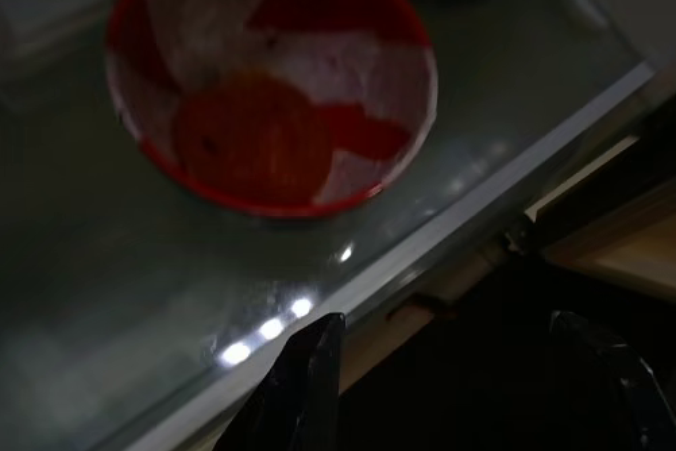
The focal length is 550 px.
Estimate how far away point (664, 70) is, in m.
0.42
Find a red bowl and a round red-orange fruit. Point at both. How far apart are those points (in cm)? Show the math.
Red bowl: at (321, 23), depth: about 29.5 cm
Round red-orange fruit: at (251, 138), depth: about 29.6 cm
Difference in the image plane: about 7.3 cm
Depth difference = 29.6 - 29.5 = 0.1 cm
Total distance = sqrt(difference in the image plane^2 + depth difference^2) = sqrt(7.3^2 + 0.1^2) = 7.3 cm
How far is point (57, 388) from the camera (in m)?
0.27
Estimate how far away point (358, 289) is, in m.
0.32
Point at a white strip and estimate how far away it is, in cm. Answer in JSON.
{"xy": [170, 432], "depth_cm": 27.4}
